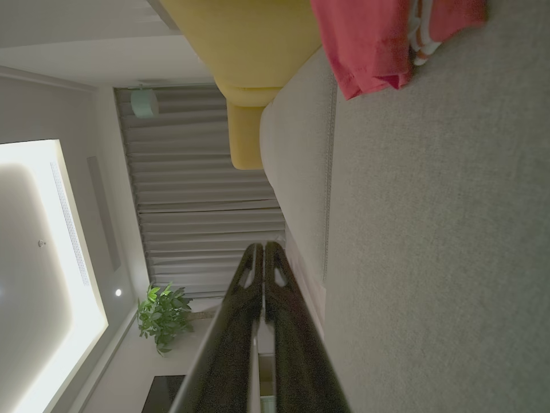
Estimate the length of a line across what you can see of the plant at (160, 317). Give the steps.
True size ≈ 70.5 cm
Edges: (141, 335), (184, 297)
Size in the image = √((184 - 141)² + (335 - 297)²) = 57 px
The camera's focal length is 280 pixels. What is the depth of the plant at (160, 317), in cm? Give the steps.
Depth = focal length · true size / size in the image = 280 · 70.5 / 57 = 346.3 cm
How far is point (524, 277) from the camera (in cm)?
11.7
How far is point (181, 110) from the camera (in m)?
3.485
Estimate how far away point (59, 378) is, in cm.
271.7
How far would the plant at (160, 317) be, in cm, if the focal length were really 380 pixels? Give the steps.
Depth = focal length · true size / size in the image = 380 · 70.5 / 57 = 470.0 cm
